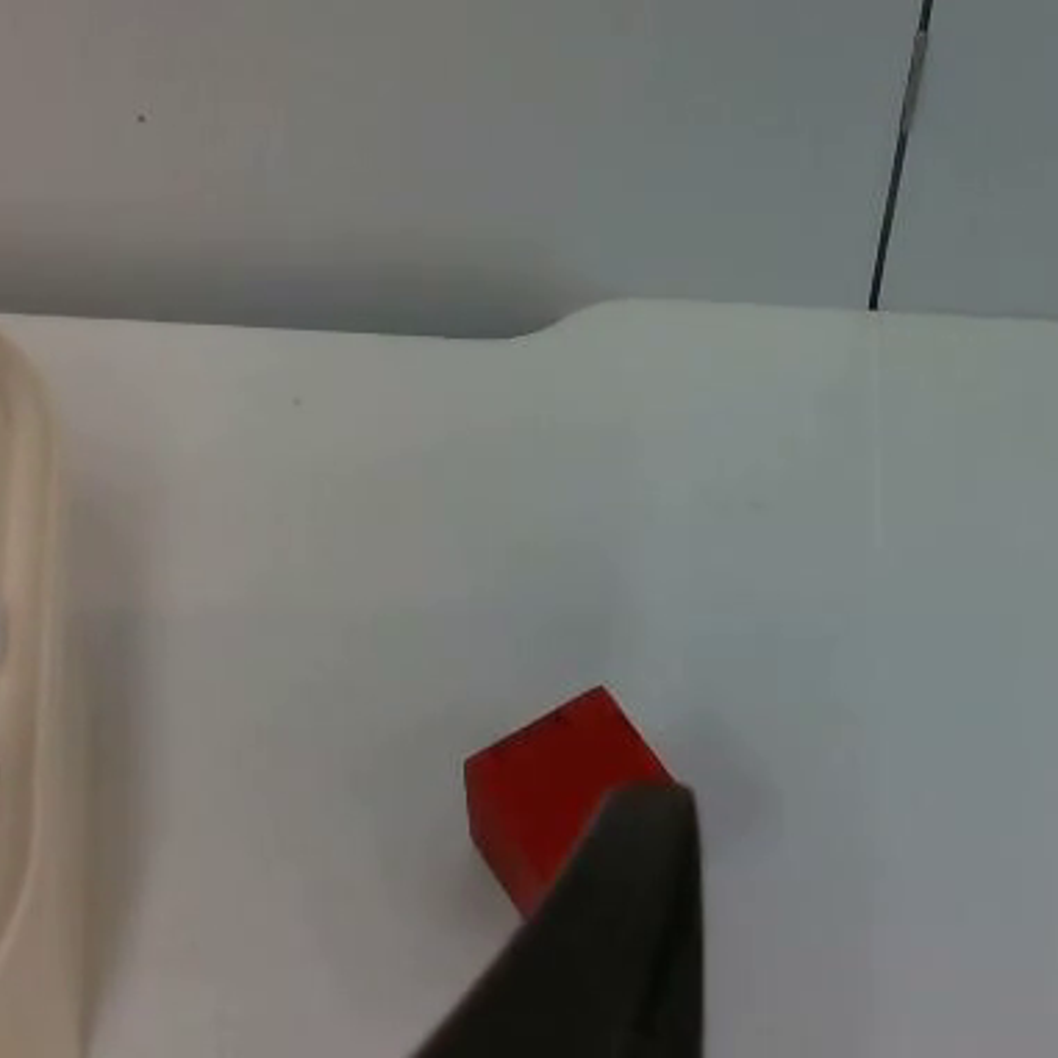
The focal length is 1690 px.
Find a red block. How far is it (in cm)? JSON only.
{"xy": [545, 778], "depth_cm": 51.0}
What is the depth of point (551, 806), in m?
0.50
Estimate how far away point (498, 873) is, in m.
0.54
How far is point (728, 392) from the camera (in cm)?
69.5
